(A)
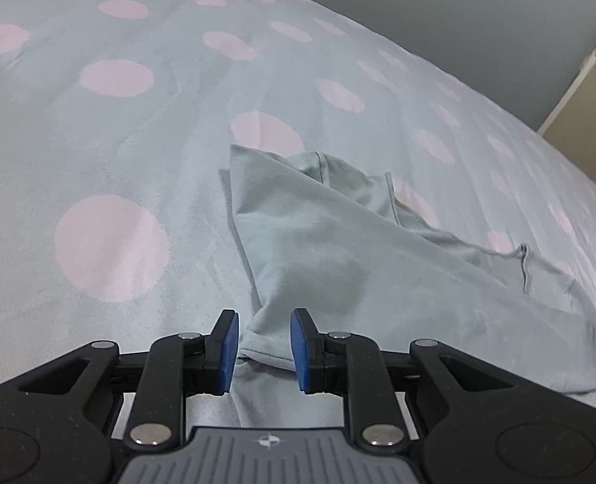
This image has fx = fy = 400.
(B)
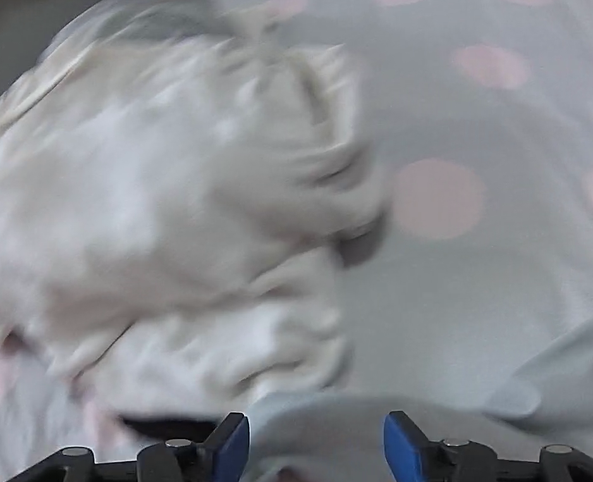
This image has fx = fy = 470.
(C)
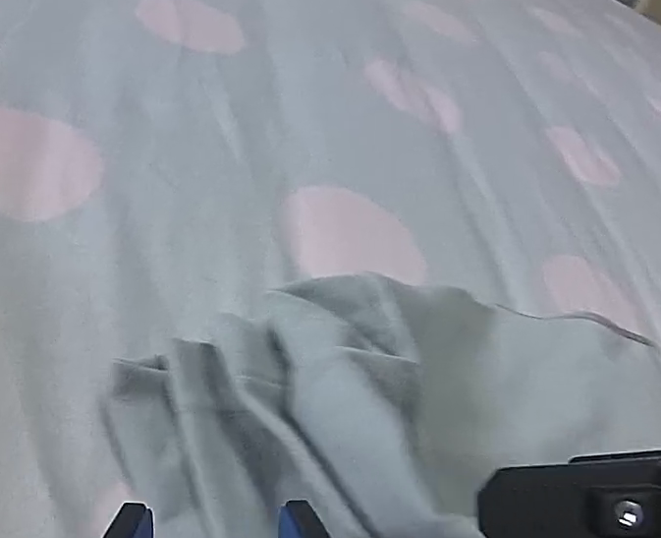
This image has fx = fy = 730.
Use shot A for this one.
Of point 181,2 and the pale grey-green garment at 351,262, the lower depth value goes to the pale grey-green garment at 351,262.
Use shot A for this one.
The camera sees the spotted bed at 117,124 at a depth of 272mm.
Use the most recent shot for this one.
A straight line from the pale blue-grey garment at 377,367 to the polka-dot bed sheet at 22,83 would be 225mm long.
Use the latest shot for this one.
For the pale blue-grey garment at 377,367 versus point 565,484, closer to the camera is point 565,484.
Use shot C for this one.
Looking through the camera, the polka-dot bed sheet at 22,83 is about 323mm away.
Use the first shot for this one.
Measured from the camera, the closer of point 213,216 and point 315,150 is point 213,216.
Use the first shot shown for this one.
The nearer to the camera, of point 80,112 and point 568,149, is point 80,112.
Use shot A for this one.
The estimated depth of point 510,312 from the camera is 337mm.
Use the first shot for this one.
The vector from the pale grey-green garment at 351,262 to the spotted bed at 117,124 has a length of 201mm.
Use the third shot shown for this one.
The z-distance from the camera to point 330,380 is 207mm.
